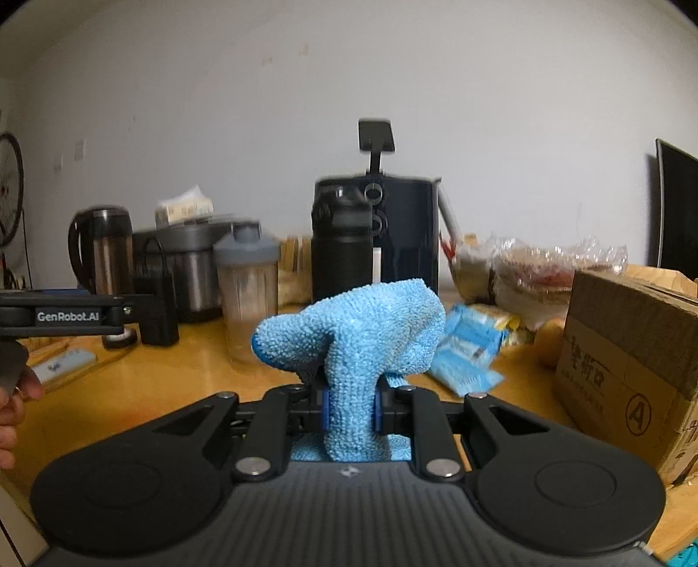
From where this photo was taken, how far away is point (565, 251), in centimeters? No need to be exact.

59 centimeters

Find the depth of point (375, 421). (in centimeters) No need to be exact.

10 centimeters

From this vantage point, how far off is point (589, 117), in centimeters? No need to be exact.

80 centimeters

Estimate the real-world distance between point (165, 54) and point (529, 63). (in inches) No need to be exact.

56 inches

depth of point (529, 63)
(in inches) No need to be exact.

31 inches

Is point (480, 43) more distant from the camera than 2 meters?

No

